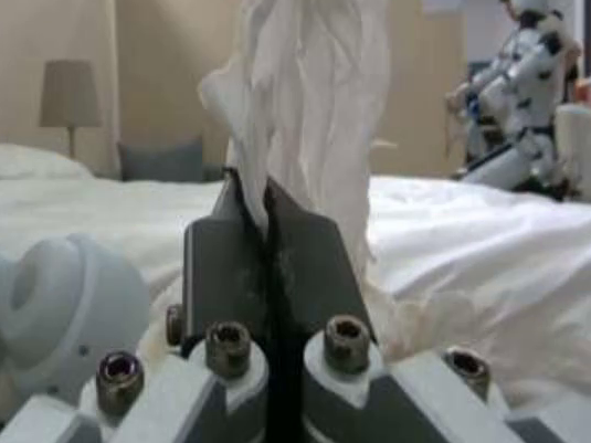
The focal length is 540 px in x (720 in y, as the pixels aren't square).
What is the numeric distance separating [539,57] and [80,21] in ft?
8.10

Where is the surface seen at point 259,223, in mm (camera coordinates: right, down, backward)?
(-9, 0, -125)

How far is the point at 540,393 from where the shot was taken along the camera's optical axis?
2.732 feet

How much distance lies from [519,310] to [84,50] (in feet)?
9.63

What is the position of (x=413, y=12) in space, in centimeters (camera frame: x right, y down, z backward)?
(81.1, -111.2, -399.2)

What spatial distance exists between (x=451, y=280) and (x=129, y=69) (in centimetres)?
337.3

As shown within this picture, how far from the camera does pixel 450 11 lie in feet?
13.19

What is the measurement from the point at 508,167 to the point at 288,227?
9.269 ft

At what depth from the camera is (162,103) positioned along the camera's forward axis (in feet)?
12.44

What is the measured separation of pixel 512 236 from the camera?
34.61 inches

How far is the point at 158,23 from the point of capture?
3796 millimetres

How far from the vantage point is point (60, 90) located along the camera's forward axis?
225.8cm

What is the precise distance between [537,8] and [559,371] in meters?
2.48

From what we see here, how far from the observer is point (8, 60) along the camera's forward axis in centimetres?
224.7

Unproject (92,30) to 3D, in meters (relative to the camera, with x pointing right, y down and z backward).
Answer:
(-1.297, -0.920, -3.273)

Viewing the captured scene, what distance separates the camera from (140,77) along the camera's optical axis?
148.55 inches

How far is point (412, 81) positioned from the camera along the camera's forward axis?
13.037 ft
